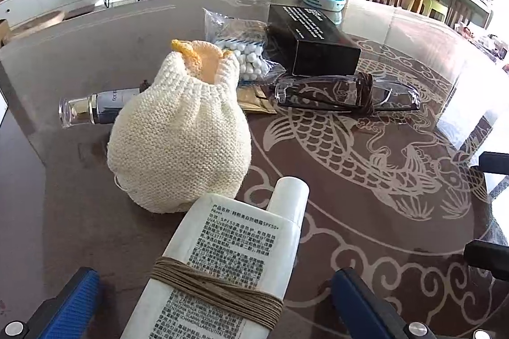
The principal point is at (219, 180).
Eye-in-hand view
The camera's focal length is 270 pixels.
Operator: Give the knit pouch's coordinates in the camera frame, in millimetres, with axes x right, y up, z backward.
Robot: [-14, 18, -108]
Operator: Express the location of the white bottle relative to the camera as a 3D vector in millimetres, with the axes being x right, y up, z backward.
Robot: [-3, -41, -89]
